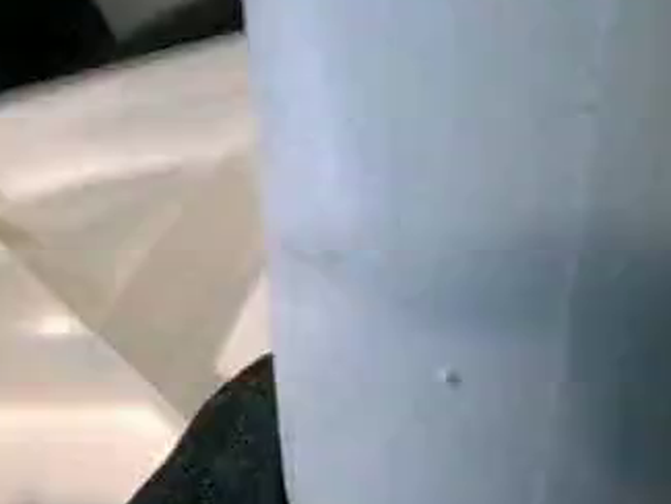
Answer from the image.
> Tell me the distance between the camera and the tube at pixel <558, 234>.
0.051 m
> Now find how far the tube at pixel <558, 234> is from point <310, 496>.
0.033 m
> Estimate depth: point <209, 426>.
0.083 m
> Depth estimate for point <387, 416>, please.
0.060 m
